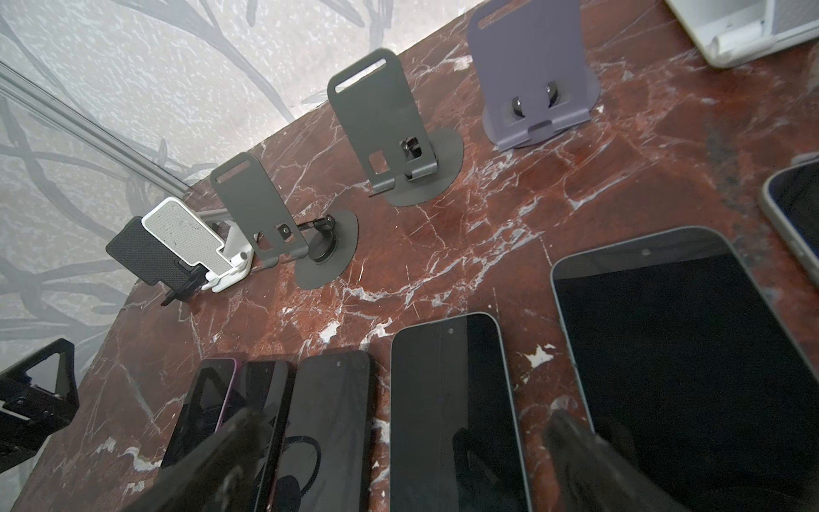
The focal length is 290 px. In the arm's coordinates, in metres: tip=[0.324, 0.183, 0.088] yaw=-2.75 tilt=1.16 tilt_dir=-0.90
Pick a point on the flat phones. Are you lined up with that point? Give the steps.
Flat phones: at (457, 412)
Going straight down, the gripper lands at: (471, 439)
Offset right in the image ≈ -0.006 m
Offset up in the image ≈ 0.012 m
Image right, in the arm's axes = (cos(yaw), sin(yaw)) = (cos(-2.75), sin(-2.75)) = (-0.924, -0.382)
Image up, in the arm's axes = (-sin(yaw), cos(yaw)) = (0.382, -0.924)
Move = offset right · image right + offset up · image up = -0.006 · (-0.924, -0.382) + 0.012 · (0.382, -0.924) = (0.010, -0.009) m
Target = tip + move = (0.324, 0.183) + (0.010, -0.009) = (0.334, 0.174) m
Length of the move = √(0.010² + (-0.009)²) = 0.013 m
Lined up (within 0.02 m)? 0.013 < 0.02, so yes
